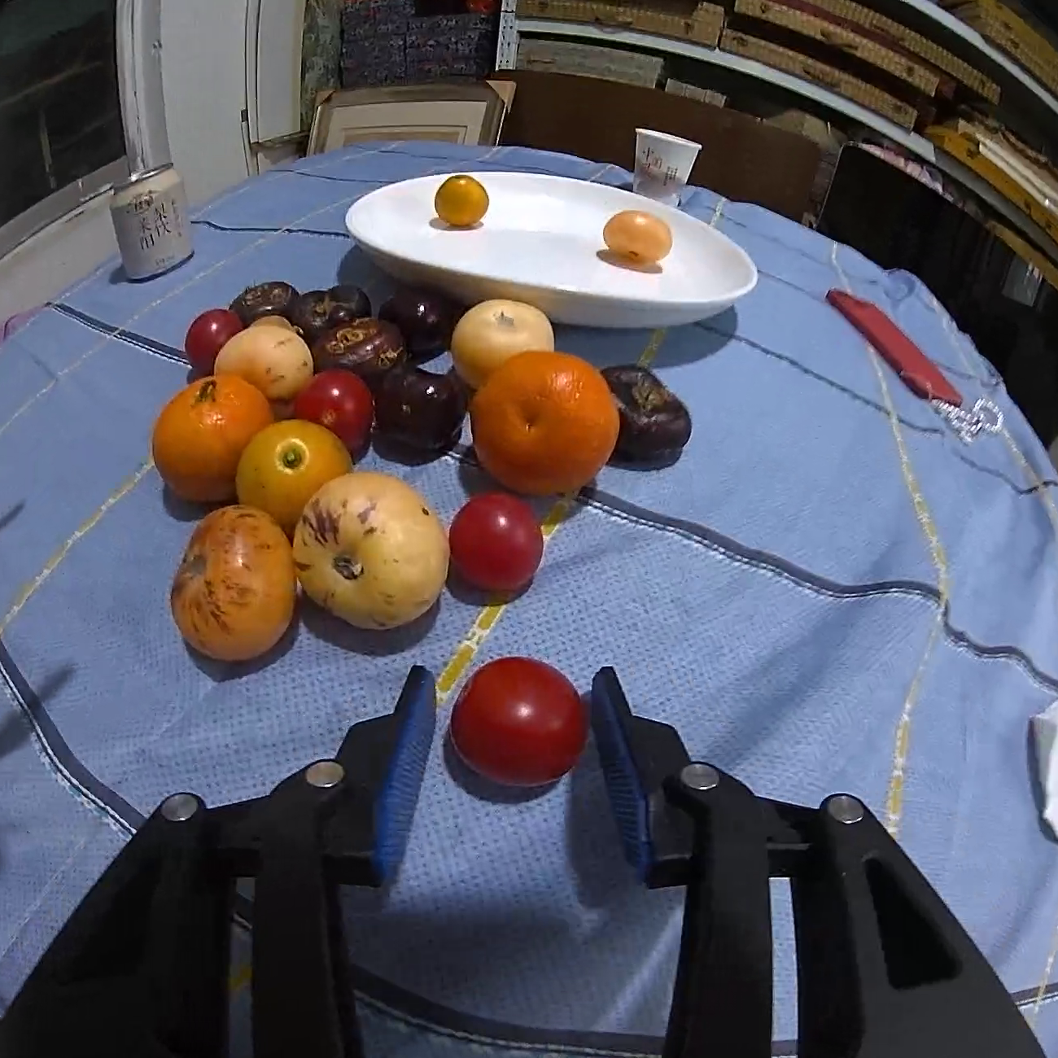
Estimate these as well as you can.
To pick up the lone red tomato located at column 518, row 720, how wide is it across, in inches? I'd estimate 1.2in.
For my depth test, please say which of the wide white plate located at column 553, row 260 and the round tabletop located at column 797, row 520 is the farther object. Farther: the wide white plate
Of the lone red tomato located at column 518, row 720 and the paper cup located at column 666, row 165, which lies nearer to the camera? That's the lone red tomato.
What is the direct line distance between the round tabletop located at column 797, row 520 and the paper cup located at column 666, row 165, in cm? Close to 45.1cm.
